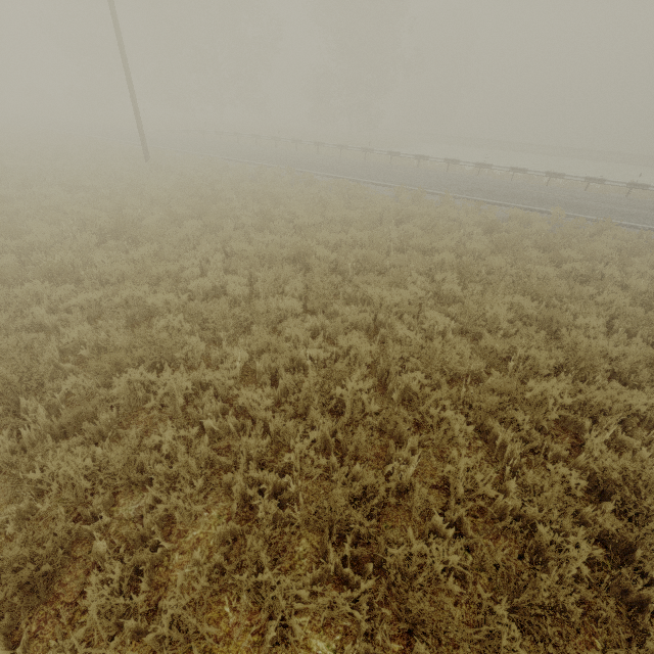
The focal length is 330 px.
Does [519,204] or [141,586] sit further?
[519,204]

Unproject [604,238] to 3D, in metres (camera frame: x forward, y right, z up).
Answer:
(10.55, 8.95, 2.85)

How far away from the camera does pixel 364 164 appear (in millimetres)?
21656

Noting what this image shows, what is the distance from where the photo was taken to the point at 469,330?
638cm

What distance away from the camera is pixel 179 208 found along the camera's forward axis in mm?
10516

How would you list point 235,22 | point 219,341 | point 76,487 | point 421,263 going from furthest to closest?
point 235,22 → point 421,263 → point 219,341 → point 76,487

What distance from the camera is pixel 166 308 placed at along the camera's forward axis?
18.9 ft

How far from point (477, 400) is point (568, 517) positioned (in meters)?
1.53

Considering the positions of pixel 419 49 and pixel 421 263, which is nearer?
pixel 421 263

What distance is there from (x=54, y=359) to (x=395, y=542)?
5031 millimetres

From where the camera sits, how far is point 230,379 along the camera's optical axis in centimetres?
461

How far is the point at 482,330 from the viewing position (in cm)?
621

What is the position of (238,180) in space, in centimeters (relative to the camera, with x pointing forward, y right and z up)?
(1538, -416, 689)

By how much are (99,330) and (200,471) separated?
3.75m

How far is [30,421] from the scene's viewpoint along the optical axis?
361cm

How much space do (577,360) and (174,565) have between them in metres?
6.00

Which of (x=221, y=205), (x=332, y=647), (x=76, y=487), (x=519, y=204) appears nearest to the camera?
(x=332, y=647)

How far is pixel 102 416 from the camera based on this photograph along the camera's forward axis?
3850 mm

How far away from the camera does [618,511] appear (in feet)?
11.2

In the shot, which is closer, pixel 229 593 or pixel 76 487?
pixel 229 593

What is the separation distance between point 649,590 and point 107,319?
7.88 metres
